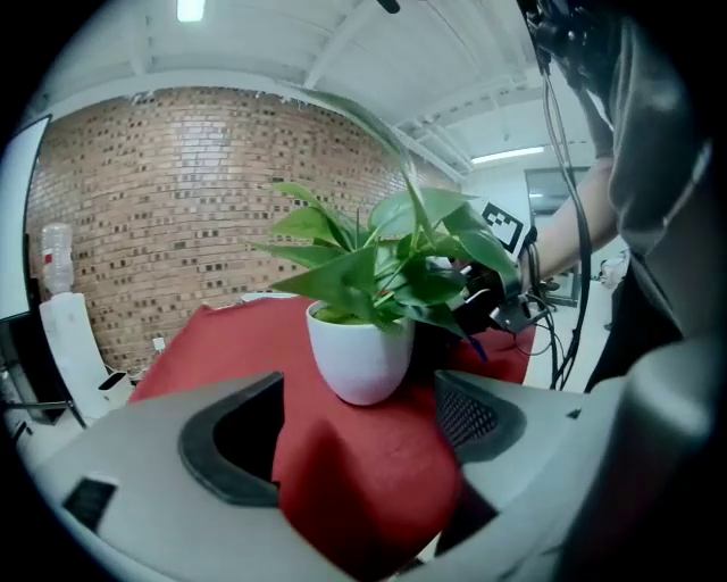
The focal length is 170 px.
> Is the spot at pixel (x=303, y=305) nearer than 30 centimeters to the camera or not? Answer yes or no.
No.
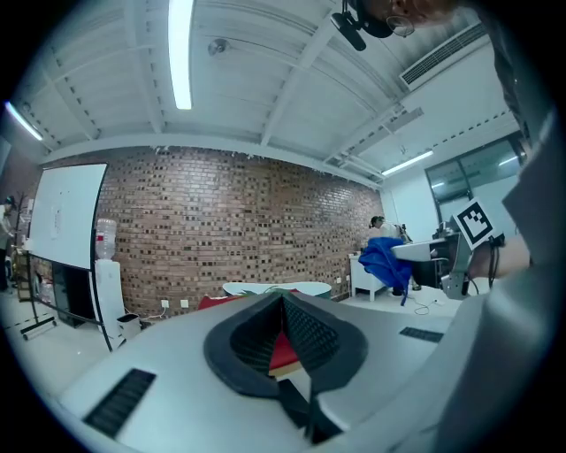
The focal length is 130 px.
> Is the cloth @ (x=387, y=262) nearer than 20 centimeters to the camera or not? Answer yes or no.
No.
